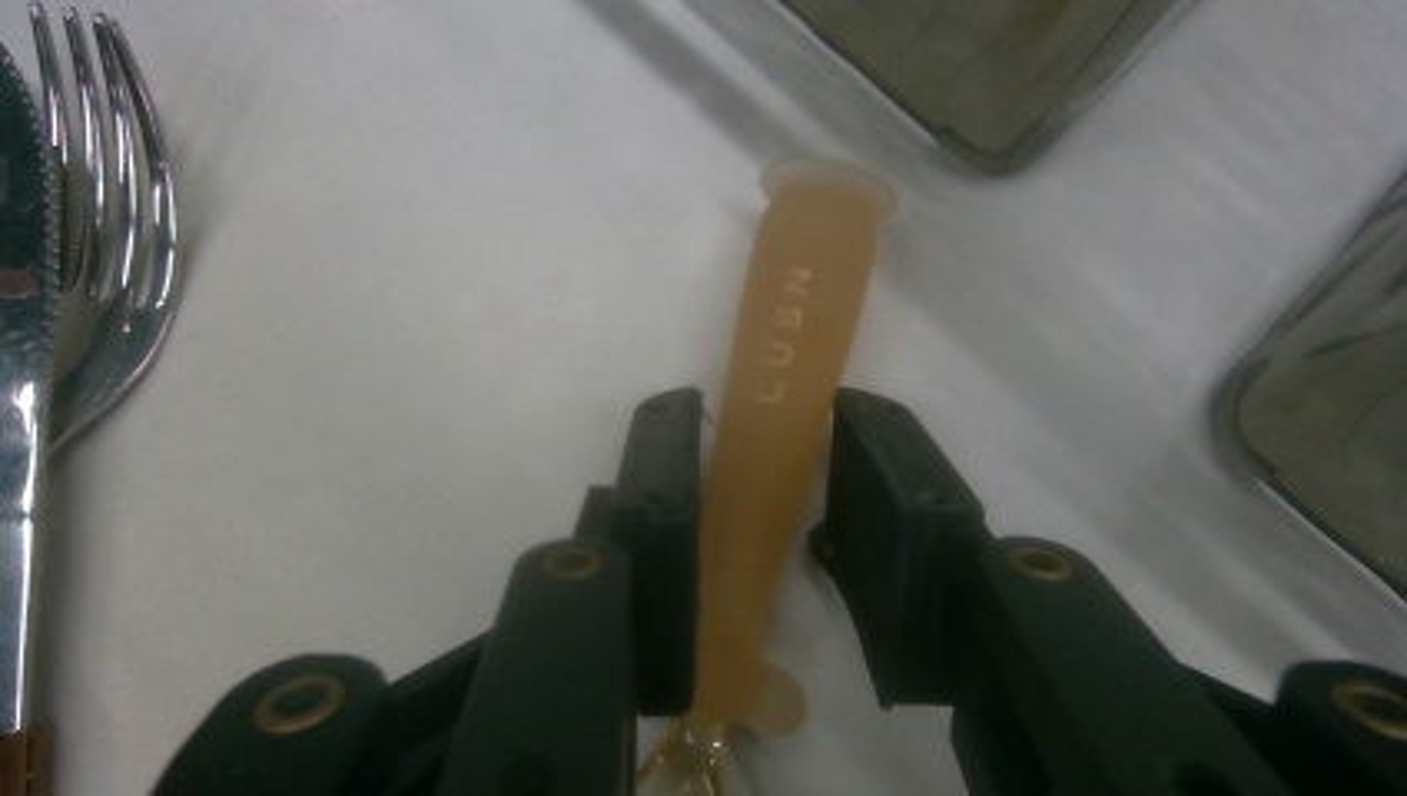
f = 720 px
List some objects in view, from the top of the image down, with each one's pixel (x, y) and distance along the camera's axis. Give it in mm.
clear plastic container: [993, 81], 112 mm
silver metal fork: [117, 190], 118 mm
clear plastic container: [1319, 409], 103 mm

